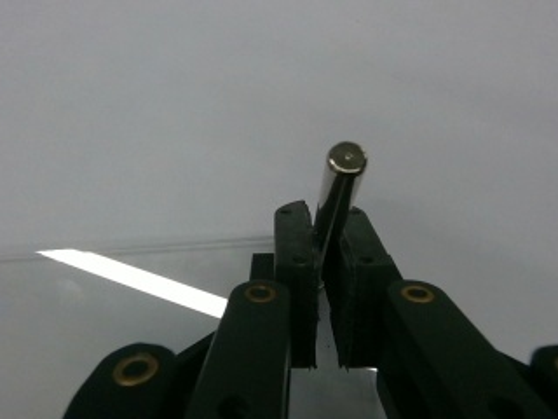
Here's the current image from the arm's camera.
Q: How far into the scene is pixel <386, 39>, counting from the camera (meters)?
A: 0.16
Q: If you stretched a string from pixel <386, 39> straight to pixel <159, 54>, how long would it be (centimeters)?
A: 9
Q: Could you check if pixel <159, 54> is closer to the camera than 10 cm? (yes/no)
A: No.
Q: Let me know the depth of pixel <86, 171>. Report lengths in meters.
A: 0.13
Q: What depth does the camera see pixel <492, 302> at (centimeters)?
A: 11
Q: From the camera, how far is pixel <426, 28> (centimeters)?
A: 16
